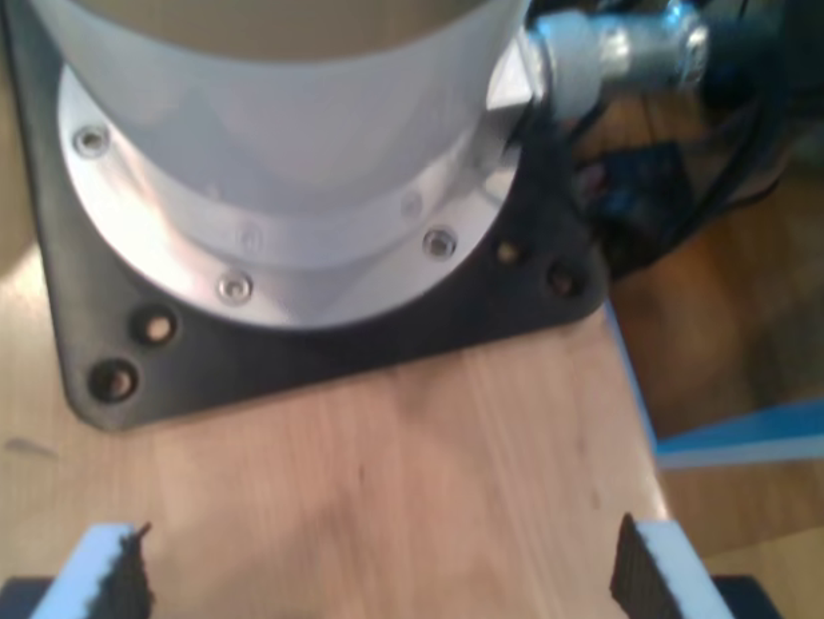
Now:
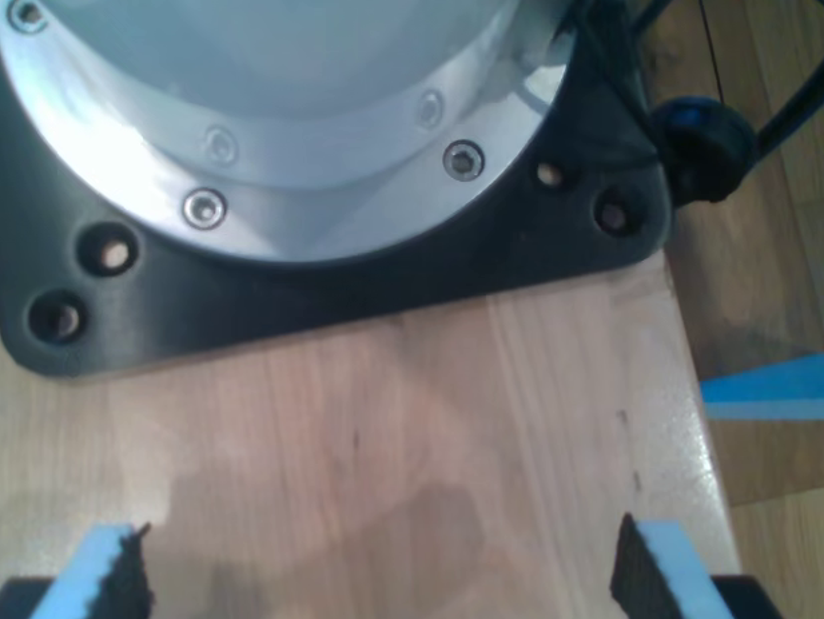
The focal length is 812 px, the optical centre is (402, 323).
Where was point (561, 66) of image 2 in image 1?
[511, 171]
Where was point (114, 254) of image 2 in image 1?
[157, 328]
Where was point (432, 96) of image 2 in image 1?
[412, 196]
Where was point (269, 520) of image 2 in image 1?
[290, 544]
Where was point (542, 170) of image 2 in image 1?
[502, 249]
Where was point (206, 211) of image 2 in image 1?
[236, 290]
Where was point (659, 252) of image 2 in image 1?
[599, 309]
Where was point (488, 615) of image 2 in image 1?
[477, 618]
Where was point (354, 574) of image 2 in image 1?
[364, 587]
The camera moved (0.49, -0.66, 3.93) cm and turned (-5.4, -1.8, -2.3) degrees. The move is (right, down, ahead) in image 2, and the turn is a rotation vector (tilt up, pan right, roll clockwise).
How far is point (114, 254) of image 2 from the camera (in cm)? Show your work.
Same point in image 1: (157, 328)
Lens distortion: small
Without the rotation = (157, 328) rotated by (5.4, 1.8, 2.3) degrees = (185, 242)
Disparity in x = 185 - 114 = 71 px
Pixels from centre = 185 - 402 = -217 px
Depth = (focal length * move right - pixels from centre * move ahead) / disparity = (812 * 0.49 - (-217) * 3.93) / 71 = (397.88 - (-852.81)) / 71 = 1250.69 / 71 = 17.6 cm
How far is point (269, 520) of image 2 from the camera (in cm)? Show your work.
Same point in image 1: (290, 544)
Lens distortion: small
Without the rotation = (290, 544) rotated by (5.4, 1.8, 2.3) degrees = (311, 459)
Disparity in y = 459 - 520 = -61 px
Pixels from centre = 459 - 323 = 136 px
Depth = (focal length * move down - pixels from centre * move ahead) / disparity = (812 * (-0.66) - 136 * 3.93) / (-61) = (-535.92 - 534.48) / (-61) = -1070.4 / (-61) = 17.5 cm
